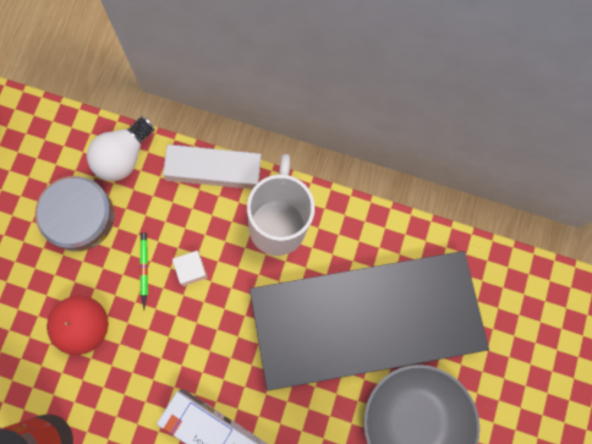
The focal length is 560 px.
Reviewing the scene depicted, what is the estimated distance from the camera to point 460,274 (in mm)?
648

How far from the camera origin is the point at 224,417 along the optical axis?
610mm

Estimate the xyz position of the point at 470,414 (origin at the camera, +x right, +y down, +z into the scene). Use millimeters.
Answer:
(190, 210, 623)

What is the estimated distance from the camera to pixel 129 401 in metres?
0.622

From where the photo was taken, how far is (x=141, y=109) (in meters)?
1.482

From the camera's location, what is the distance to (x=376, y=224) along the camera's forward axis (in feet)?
2.246

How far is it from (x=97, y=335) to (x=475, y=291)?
42.1 cm

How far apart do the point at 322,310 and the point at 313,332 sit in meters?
0.026

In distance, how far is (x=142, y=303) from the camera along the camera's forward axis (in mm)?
640

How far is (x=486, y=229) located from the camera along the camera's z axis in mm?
1474

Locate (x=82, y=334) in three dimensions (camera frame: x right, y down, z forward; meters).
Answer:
(-0.226, 0.119, 0.580)

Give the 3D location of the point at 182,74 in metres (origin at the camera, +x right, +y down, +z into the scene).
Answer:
(-0.266, -0.348, 1.312)

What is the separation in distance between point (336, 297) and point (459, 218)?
0.927 m

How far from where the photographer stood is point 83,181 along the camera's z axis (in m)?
0.636

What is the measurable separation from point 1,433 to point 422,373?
0.430 metres

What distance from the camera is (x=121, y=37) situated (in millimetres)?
1224
